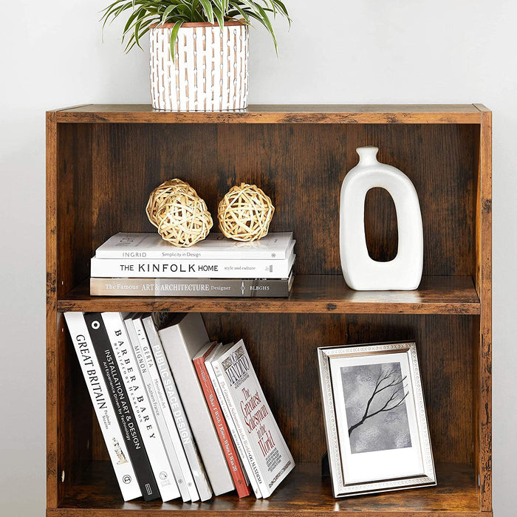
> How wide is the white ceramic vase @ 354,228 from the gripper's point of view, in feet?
0.4
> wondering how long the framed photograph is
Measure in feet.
0.7
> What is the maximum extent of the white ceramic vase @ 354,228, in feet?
0.6
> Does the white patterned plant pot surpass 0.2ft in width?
yes
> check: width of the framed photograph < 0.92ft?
yes
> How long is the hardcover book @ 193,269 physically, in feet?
0.9
